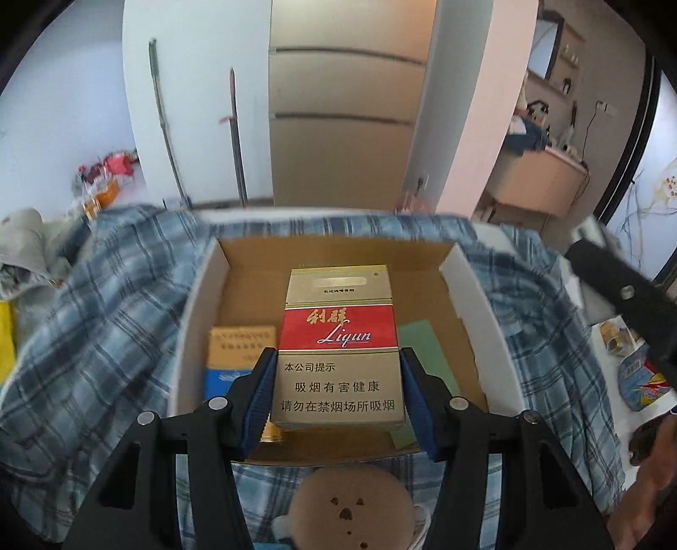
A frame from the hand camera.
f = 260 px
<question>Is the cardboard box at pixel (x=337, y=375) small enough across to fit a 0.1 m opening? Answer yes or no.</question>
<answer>Yes.</answer>
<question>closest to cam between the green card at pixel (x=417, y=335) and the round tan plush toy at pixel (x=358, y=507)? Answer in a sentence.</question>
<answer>The round tan plush toy is in front.</answer>
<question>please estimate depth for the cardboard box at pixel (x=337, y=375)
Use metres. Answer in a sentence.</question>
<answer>It's about 0.107 m away.</answer>
